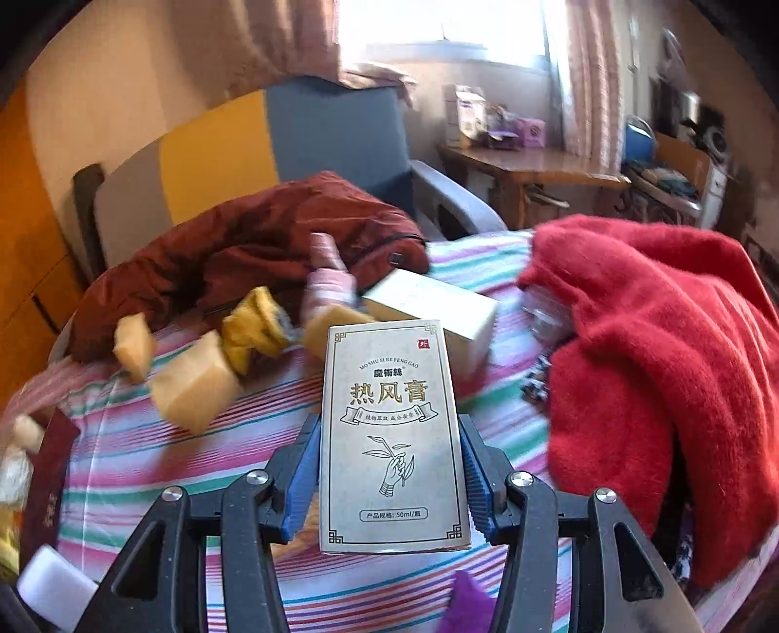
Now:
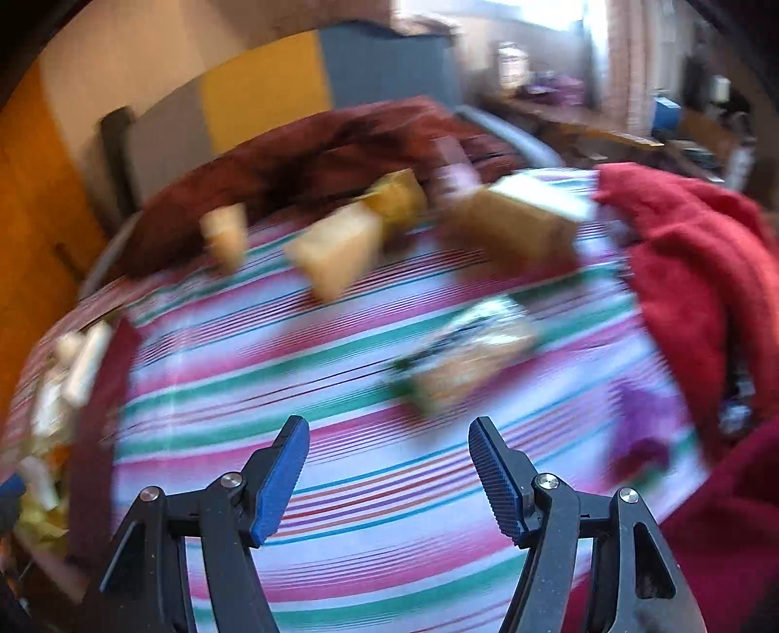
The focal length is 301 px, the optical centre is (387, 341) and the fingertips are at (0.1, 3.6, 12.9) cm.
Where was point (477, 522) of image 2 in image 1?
out of view
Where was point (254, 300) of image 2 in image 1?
[147, 418]
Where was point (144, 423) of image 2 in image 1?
[71, 512]
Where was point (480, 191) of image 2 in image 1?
[335, 307]
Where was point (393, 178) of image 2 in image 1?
[250, 300]
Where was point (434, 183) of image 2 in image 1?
[306, 293]
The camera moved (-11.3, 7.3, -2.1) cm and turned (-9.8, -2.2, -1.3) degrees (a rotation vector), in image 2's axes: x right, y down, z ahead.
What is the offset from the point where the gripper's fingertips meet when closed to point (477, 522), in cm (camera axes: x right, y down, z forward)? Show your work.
In image 1: out of view, so can't triangulate
Depth by eye ≈ 13.7 cm
Right of the camera ≈ 4.9 cm
Down from the camera ≈ 9.9 cm
From the fingertips = (right, down, depth) − fingertips = (4.9, 9.9, 13.7) − (0.1, 3.6, 12.9) = (4.8, 6.3, 0.8) cm
Between the fingers? no
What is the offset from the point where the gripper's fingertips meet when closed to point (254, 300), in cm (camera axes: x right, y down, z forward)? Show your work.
In image 1: (147, 418)
Lens distortion: too large to triangulate
Depth by eye ≈ 26.8 cm
Right of the camera ≈ -12.9 cm
Down from the camera ≈ -3.9 cm
From the fingertips = (right, down, depth) − fingertips = (-12.9, -3.9, 26.8) − (0.1, 3.6, 12.9) = (-13.0, -7.5, 13.9) cm
Between the fingers? no
